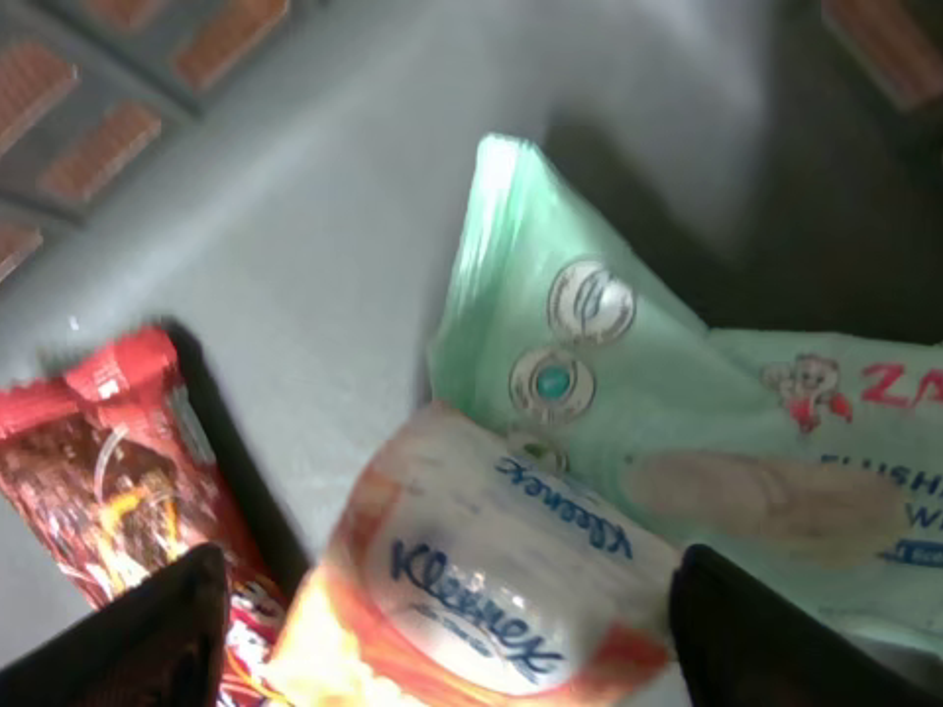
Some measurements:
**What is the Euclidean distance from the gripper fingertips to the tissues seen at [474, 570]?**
0.5 cm

